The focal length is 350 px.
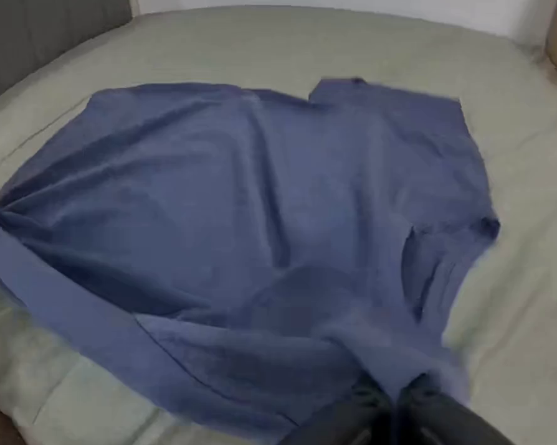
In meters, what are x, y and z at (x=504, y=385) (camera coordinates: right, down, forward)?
(0.150, 0.118, 0.193)

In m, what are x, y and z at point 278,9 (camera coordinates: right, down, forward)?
(-0.040, -0.669, 1.010)

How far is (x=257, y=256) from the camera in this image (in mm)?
292

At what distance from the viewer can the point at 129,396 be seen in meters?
0.227

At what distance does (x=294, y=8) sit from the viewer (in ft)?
3.306

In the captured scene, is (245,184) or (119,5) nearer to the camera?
(245,184)

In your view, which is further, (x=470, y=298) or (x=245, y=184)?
(x=245, y=184)

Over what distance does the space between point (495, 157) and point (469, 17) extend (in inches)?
30.37

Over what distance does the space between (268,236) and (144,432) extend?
185mm

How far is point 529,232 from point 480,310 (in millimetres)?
118

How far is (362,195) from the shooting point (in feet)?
1.033

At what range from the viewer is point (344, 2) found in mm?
980

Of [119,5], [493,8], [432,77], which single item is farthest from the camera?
[119,5]

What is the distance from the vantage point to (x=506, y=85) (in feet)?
1.760

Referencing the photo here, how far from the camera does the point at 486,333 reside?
0.223 meters

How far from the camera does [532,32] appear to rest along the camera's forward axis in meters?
0.769

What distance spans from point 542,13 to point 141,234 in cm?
114.6

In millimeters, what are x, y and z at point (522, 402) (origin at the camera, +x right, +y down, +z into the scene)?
(159, 129, 181)

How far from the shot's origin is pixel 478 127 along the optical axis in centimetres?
42.3

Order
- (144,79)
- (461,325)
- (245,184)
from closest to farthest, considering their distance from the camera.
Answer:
(461,325)
(245,184)
(144,79)

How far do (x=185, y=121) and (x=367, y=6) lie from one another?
32.78 inches

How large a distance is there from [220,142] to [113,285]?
0.659 feet

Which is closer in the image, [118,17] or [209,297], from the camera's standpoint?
[209,297]
